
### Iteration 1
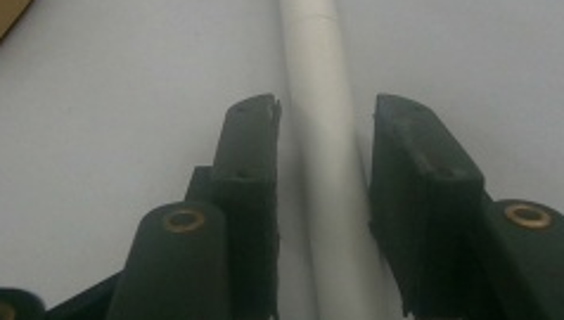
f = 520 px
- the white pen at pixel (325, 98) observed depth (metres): 0.099
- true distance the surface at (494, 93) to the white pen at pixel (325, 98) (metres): 0.044
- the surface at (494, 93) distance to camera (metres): 0.116
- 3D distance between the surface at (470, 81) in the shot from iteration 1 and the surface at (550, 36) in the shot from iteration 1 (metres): 0.024

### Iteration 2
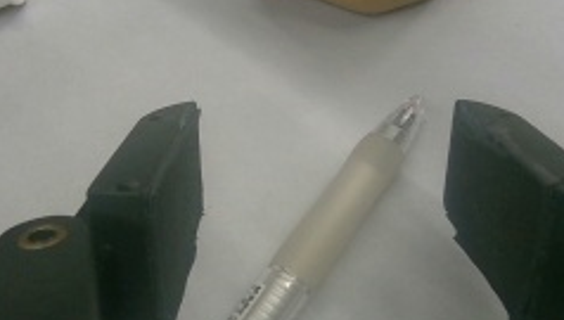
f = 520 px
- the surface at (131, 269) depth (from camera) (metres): 0.074
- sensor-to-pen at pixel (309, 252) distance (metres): 0.114

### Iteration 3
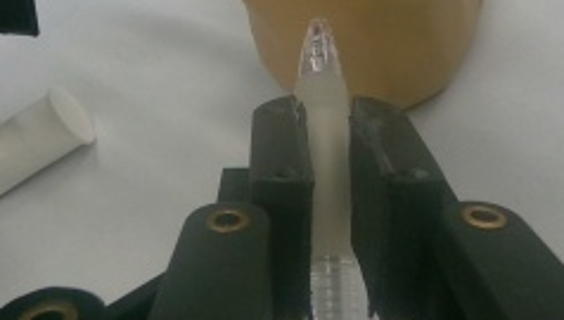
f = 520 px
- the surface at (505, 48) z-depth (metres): 0.171
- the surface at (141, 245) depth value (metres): 0.178
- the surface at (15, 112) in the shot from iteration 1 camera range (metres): 0.116
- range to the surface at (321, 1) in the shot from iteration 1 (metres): 0.116
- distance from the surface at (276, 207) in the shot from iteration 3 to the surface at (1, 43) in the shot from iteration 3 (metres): 0.273
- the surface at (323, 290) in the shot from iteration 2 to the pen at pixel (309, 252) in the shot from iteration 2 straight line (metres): 0.010
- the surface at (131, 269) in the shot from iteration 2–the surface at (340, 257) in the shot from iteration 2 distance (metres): 0.057
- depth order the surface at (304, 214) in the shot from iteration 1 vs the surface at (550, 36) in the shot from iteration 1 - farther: surface at (550, 36) in the shot from iteration 1
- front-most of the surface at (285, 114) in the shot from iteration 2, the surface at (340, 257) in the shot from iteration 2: surface at (340, 257) in the shot from iteration 2
